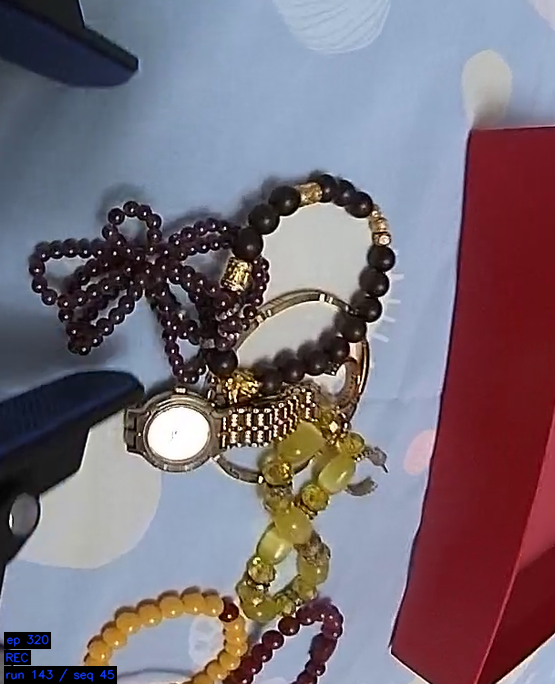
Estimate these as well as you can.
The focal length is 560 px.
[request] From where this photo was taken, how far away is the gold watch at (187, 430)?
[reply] Approximately 0.144 m.
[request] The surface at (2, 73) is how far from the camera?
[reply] Approximately 0.101 m.
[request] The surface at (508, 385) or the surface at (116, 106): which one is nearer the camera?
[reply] The surface at (116, 106).
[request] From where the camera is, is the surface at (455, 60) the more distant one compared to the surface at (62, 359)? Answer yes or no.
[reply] Yes.
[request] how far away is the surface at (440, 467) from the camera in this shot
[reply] Approximately 0.210 m.
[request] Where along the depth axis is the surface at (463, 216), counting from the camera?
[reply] Approximately 0.189 m.
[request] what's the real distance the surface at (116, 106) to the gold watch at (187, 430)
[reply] Approximately 0.082 m.
